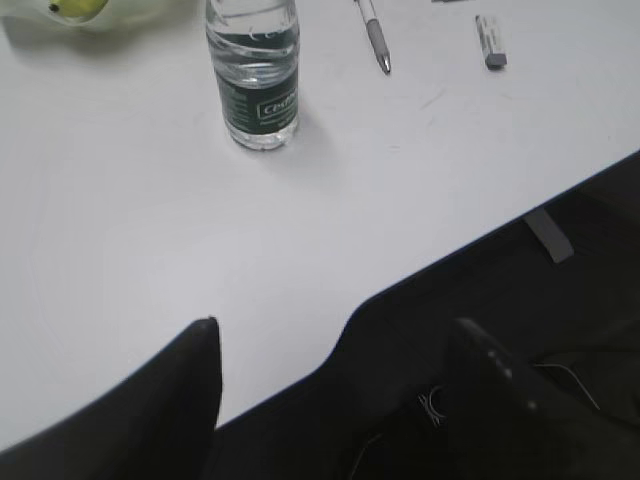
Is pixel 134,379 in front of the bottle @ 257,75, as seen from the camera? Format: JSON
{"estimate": true}
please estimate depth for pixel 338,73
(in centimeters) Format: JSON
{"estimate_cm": 41.9}
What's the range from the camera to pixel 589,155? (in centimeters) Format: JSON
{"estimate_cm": 39.8}
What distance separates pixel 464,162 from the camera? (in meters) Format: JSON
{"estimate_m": 0.389}
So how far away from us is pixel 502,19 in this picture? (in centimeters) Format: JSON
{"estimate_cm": 45.3}
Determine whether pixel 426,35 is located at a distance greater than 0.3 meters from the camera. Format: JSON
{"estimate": true}
